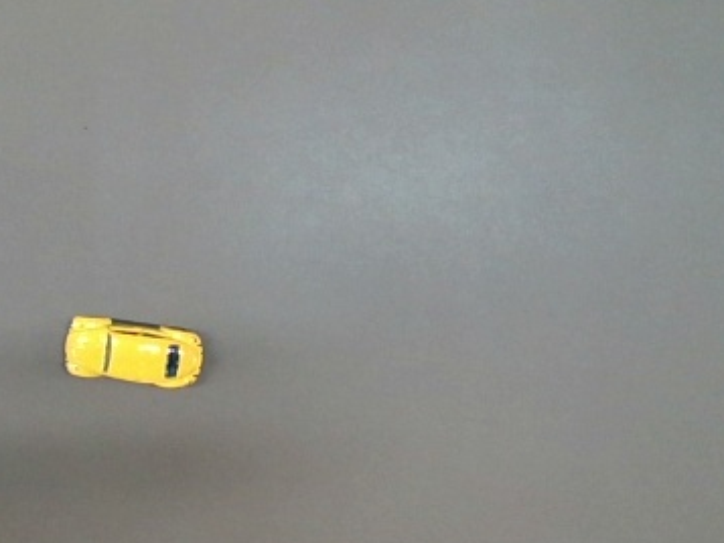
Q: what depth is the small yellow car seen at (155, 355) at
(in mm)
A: ~582 millimetres
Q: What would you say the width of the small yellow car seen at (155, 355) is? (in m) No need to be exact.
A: ~0.04 metres
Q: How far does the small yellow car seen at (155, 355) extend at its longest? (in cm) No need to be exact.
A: ~10 centimetres
